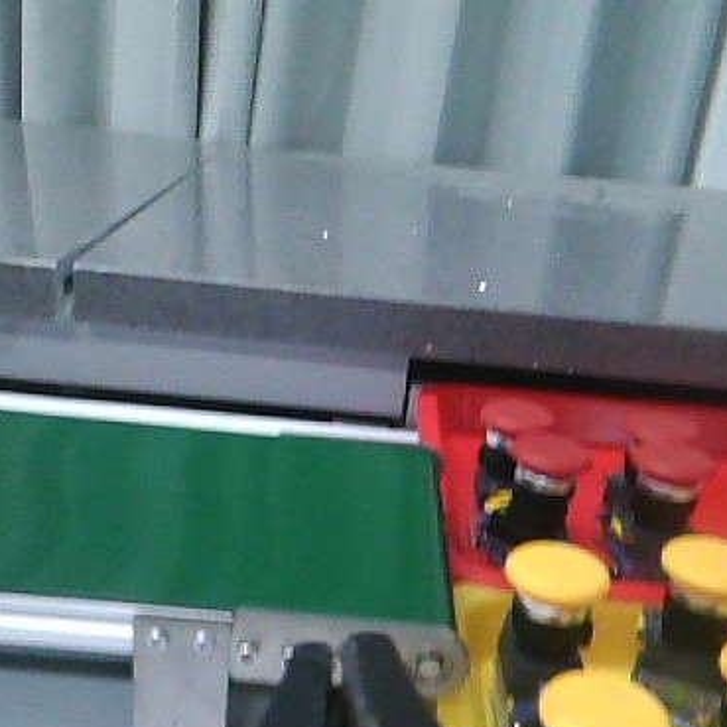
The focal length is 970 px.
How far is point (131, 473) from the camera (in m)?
0.41
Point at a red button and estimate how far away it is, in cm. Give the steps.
Pixel: (550, 454)
Edges: (515, 442), (588, 467)
Apparent span = √((588 - 515)² + (467 - 442)²) = 77 px
True span ≈ 3.5 cm
Depth = focal length · true span / apparent span = 970 · 3.5 / 77 = 44.1 cm
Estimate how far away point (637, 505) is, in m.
0.46
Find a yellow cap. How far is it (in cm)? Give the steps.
Pixel: (564, 576)
Edges: (509, 555), (608, 591)
Apparent span = √((608 - 509)² + (591 - 555)²) = 105 px
True span ≈ 3.7 cm
Depth = focal length · true span / apparent span = 970 · 3.7 / 105 = 34.2 cm
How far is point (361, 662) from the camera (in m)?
0.10
